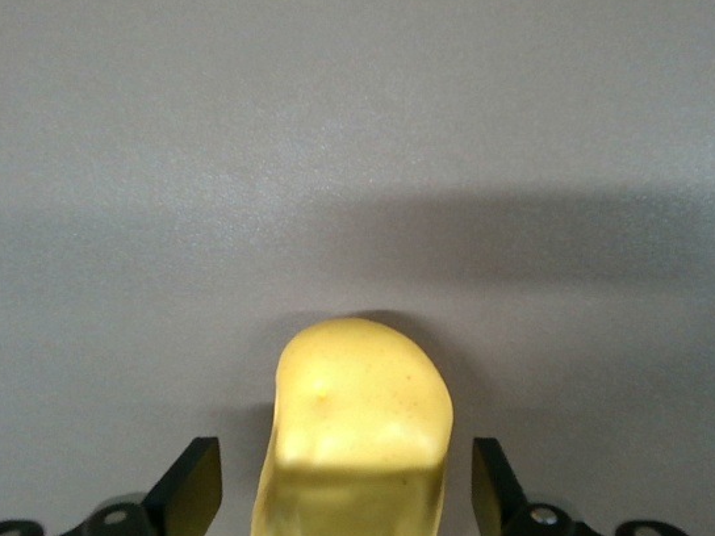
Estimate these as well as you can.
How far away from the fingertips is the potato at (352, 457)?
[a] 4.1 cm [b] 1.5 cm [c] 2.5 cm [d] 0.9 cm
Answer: a
